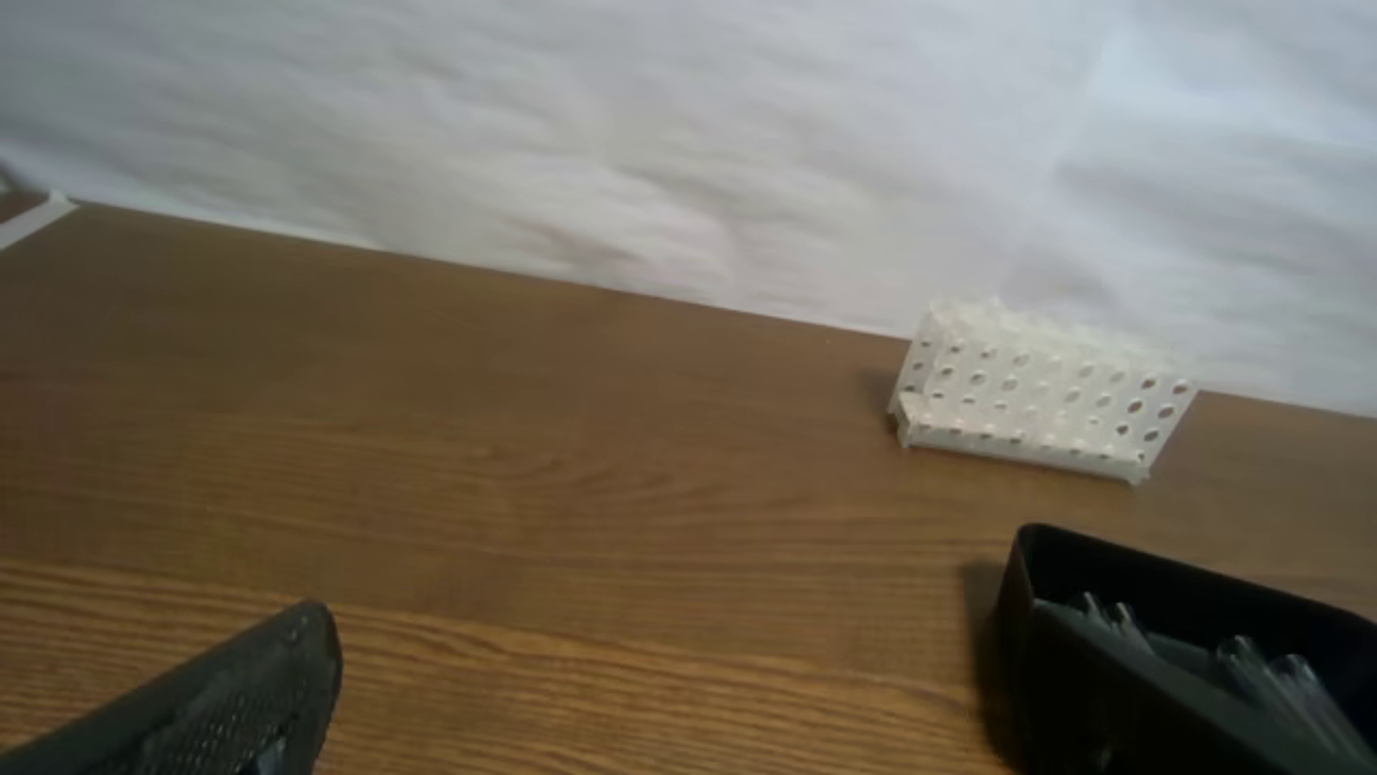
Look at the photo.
breadth of the rack: 10 cm
the rack depth from viewpoint: 46 cm
real length of the rack: 19 cm
